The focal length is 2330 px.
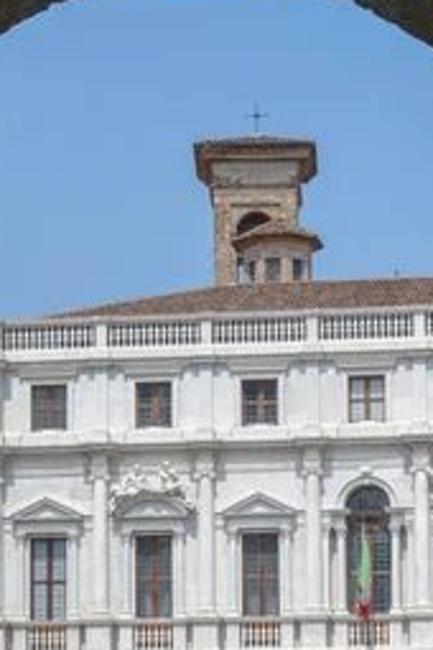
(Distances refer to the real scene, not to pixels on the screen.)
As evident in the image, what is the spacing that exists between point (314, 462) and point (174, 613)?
199 inches

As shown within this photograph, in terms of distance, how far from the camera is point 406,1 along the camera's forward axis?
13.2 meters

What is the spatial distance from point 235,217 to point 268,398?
1424 centimetres

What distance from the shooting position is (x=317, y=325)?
57884 millimetres

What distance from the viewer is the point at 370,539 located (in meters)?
56.7

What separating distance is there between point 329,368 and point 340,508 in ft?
11.6

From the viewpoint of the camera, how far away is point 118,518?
57.7 metres

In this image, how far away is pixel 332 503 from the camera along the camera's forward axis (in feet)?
187

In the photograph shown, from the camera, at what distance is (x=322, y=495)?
187ft

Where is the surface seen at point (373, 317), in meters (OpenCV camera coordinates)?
(3.89, -0.19, 57.87)

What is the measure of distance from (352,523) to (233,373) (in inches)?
191

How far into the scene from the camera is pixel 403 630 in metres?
55.6

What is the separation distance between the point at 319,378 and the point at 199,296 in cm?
545

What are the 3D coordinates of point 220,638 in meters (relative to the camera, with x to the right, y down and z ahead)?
(0.09, 7.61, 56.33)

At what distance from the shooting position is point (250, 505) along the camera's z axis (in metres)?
57.1

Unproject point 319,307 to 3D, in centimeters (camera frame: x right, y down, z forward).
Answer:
(263, -45, 5945)

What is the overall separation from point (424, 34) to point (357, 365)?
44.2m

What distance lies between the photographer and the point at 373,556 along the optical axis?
2224 inches
